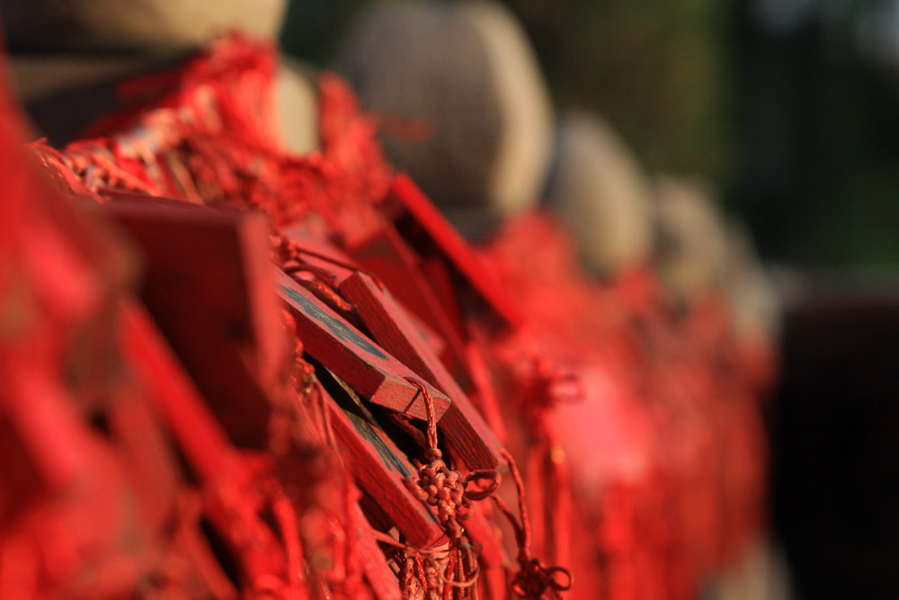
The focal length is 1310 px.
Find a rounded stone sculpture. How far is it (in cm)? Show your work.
Pixel: (600, 195)
Opposite edges: (575, 114), (624, 267)
Size in the image = √((624 − 575)² + (267 − 114)²) = 161 px
Actual size ≈ 20.6 cm
Distance from the camera = focal length × actual size ÷ size in the image = 1310 × 20.6 ÷ 161 = 167.6 cm
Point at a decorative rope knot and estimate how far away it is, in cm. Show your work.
Pixel: (447, 480)
Opposite edges: (411, 378), (461, 541)
Size in the image = √((461 − 411)² + (541 − 378)²) = 170 px
Actual size ≈ 6.3 cm
Distance from the camera = focal length × actual size ÷ size in the image = 1310 × 6.3 ÷ 170 = 48.5 cm
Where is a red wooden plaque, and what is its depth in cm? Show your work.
Pixel: (426, 365)
Opposite edges: (352, 275), (496, 466)
Size in the image = √((496 − 352)² + (466 − 275)²) = 239 px
Actual size ≈ 9.5 cm
Distance from the camera = focal length × actual size ÷ size in the image = 1310 × 9.5 ÷ 239 = 52.1 cm
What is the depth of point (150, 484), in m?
0.383
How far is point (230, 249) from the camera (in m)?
0.396
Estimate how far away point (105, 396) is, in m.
0.368
